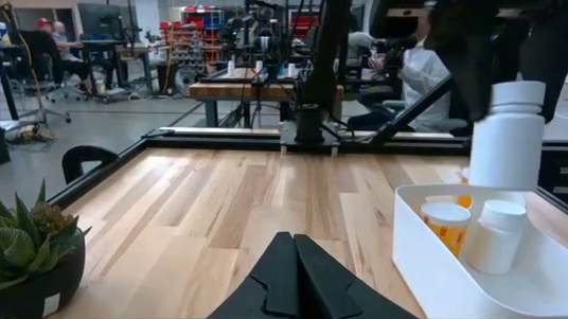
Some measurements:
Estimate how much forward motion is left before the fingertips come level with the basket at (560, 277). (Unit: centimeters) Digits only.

16.6

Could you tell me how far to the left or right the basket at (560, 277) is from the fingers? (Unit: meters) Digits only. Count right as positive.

0.256

